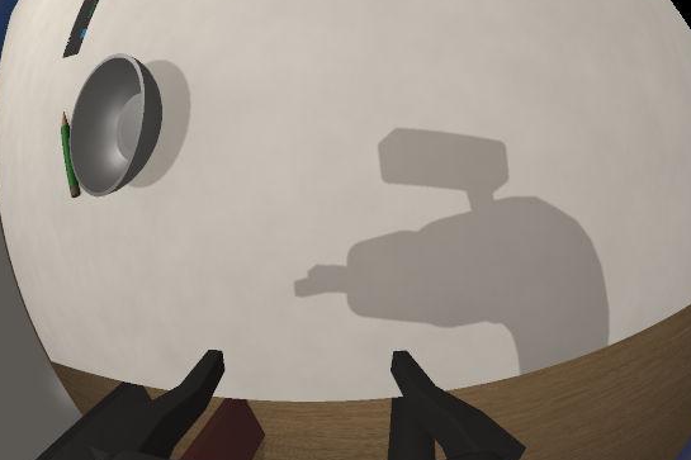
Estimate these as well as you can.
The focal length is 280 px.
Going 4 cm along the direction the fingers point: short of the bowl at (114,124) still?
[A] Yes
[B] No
[A] Yes
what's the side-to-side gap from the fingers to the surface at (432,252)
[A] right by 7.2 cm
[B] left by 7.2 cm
[A] right by 7.2 cm
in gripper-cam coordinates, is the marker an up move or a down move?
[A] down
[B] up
[B] up
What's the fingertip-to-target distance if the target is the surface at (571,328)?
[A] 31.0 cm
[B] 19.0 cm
[B] 19.0 cm
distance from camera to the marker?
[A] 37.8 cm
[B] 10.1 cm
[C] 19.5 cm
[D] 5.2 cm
[C] 19.5 cm
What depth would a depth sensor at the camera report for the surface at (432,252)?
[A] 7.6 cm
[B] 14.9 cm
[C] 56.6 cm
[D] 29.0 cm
[B] 14.9 cm
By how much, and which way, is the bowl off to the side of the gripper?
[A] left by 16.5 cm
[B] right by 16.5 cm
[A] left by 16.5 cm
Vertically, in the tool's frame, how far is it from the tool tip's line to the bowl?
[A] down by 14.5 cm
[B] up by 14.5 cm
[B] up by 14.5 cm
